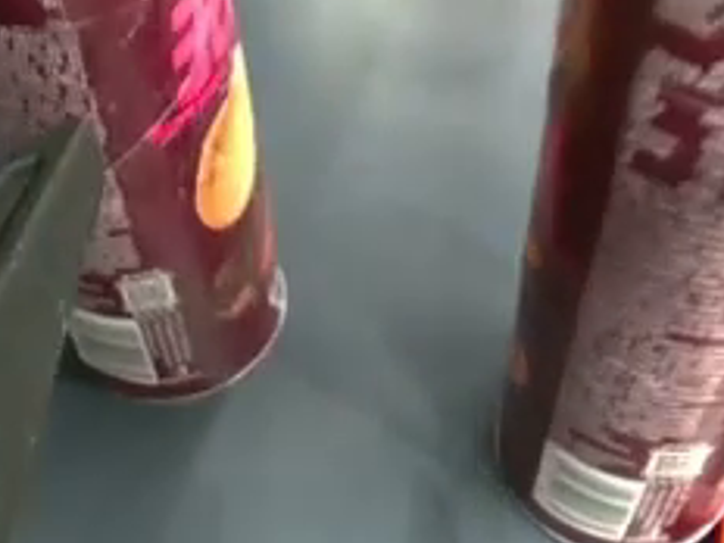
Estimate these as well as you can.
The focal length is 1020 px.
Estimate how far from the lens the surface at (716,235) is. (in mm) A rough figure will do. 170
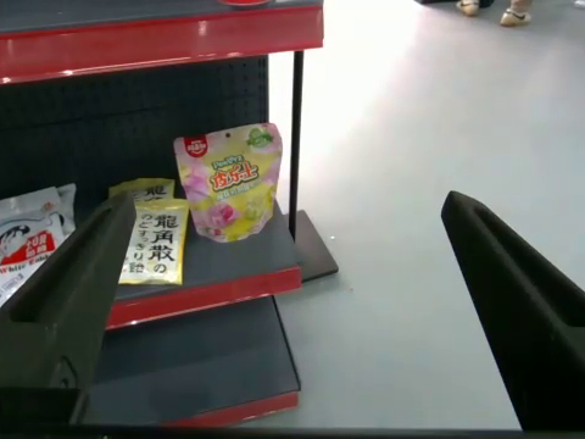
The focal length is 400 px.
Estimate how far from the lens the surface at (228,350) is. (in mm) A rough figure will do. 1031
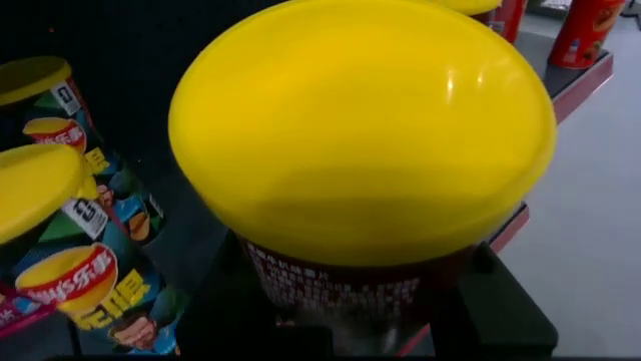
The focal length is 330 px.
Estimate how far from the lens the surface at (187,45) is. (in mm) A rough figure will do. 432
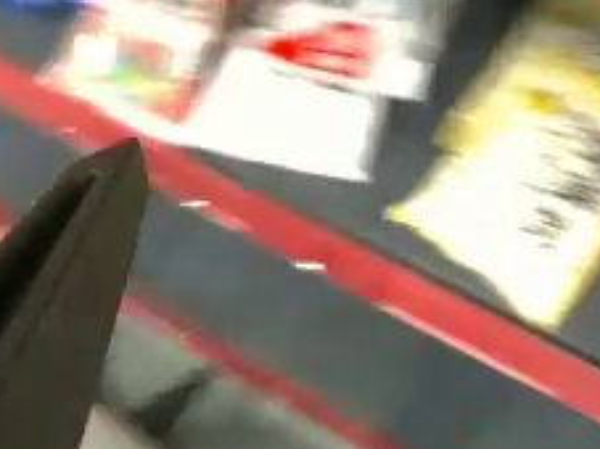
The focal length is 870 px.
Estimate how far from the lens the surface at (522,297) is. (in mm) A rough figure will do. 591
